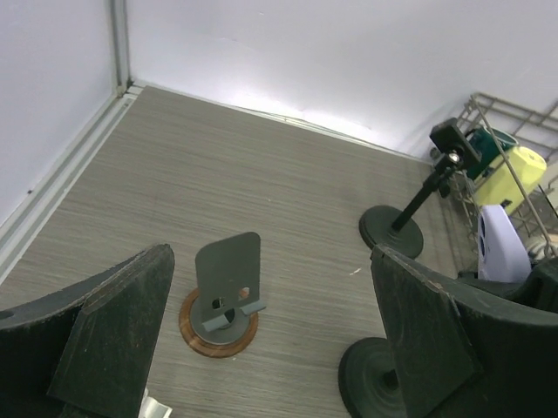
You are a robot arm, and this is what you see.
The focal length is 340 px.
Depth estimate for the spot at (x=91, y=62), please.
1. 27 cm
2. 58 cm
2
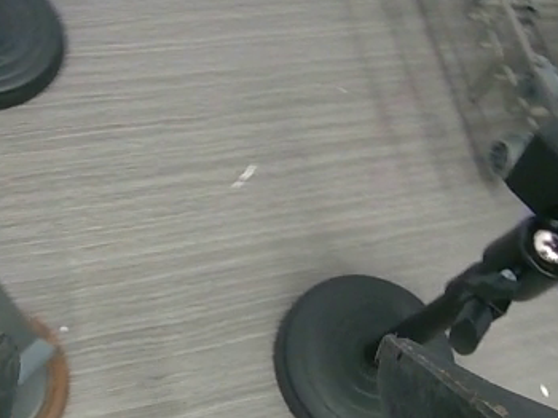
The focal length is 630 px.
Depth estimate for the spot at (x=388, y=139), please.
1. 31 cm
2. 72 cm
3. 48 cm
3
